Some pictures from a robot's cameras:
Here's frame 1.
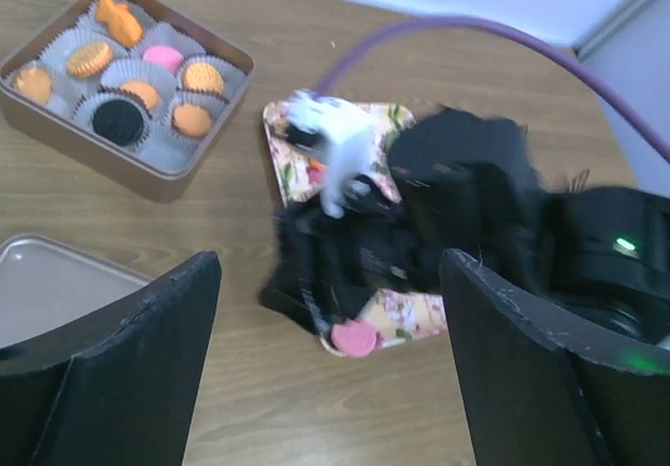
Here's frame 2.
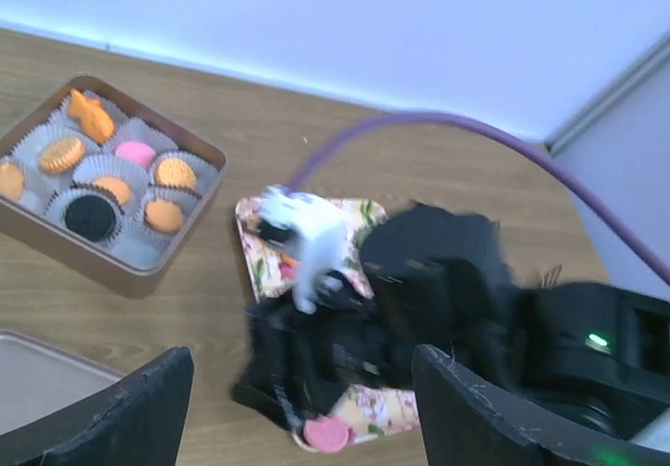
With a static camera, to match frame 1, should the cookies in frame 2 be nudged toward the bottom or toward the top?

toward the top

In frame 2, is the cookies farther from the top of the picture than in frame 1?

yes

